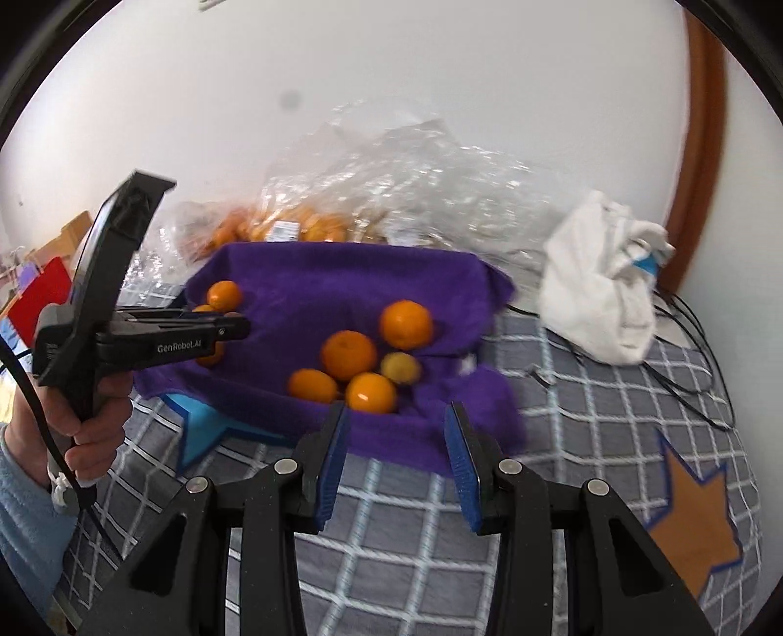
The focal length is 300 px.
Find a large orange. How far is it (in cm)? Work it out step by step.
Location: (349, 354)
Edges: (323, 365), (372, 342)
Apparent size = √((372 - 323)² + (365 - 342)²) = 54 px
Actual size ≈ 4.1 cm
Distance = focal length × actual size / apparent size = 300 × 4.1 / 54 = 22.8 cm
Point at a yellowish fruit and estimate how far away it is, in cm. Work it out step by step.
Location: (401, 367)
Edges: (380, 368), (421, 368)
Apparent size = 421 - 380 = 41 px
Actual size ≈ 3.0 cm
Distance = focal length × actual size / apparent size = 300 × 3.0 / 41 = 22.0 cm
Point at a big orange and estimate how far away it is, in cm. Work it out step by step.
Location: (371, 394)
Edges: (346, 389), (396, 396)
Apparent size = √((396 - 346)² + (396 - 389)²) = 50 px
Actual size ≈ 3.5 cm
Distance = focal length × actual size / apparent size = 300 × 3.5 / 50 = 21.0 cm
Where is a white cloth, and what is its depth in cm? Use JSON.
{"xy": [605, 257], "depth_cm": 22.8}
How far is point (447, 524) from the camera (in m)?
0.157
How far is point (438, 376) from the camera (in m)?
0.234
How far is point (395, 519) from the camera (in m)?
0.162
